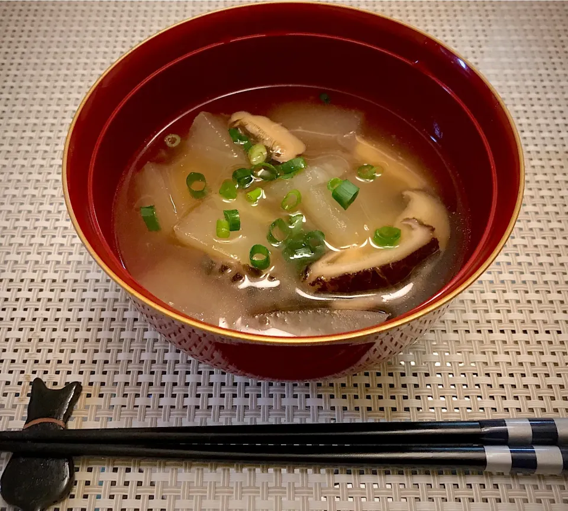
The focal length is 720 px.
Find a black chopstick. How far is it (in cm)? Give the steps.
Location: (327, 435)
Edges: (0, 435), (567, 431)
Apparent span = sqrt((567 - 0)^2 + (435 - 431)^2) = 567 px
Physical span ≈ 14.6 cm
Depth = focal length * physical span / apparent span = 720 * 14.6 / 567 = 18.5 cm
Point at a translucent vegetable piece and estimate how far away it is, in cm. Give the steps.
Location: (324, 201)
Edges: (298, 173), (362, 242)
Apparent span = sqrt((362 - 298)^2 + (242 - 173)^2) = 94 px
Physical span ≈ 2.7 cm
Depth = focal length * physical span / apparent span = 720 * 2.7 / 94 = 20.7 cm
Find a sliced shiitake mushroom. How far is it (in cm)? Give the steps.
Location: (384, 260)
Edges: (316, 290), (446, 216)
Apparent span = sqrt((446 - 316)^2 + (290 - 216)^2) = 150 px
Physical span ≈ 4.2 cm
Depth = focal length * physical span / apparent span = 720 * 4.2 / 150 = 20.2 cm
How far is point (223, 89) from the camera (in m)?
0.236
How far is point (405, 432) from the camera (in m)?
0.187
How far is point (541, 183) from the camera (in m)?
0.240
